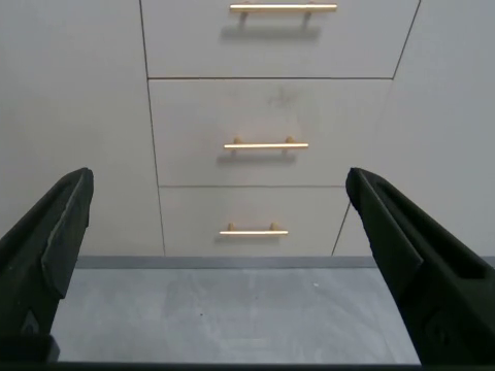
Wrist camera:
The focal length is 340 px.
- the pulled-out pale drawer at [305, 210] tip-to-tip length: 39 cm
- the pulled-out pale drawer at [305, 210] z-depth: 72 cm
